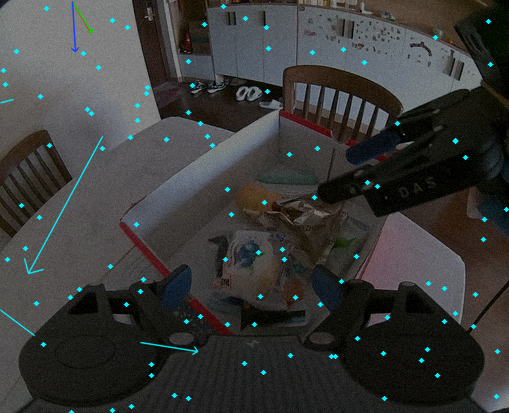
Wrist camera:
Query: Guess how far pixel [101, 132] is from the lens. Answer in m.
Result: 1.000 m.
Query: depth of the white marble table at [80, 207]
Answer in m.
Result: 0.392 m.
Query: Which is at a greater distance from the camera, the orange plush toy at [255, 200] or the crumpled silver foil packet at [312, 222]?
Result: The orange plush toy.
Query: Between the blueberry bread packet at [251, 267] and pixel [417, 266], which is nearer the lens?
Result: The blueberry bread packet at [251, 267].
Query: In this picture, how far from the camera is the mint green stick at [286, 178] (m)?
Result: 0.398 m.
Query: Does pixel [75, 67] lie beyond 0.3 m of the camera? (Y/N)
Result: Y.
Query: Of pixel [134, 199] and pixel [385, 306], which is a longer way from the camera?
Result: Pixel [134, 199].
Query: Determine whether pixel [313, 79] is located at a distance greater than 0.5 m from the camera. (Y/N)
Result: Y.
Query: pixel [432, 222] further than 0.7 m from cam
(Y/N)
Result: Y.
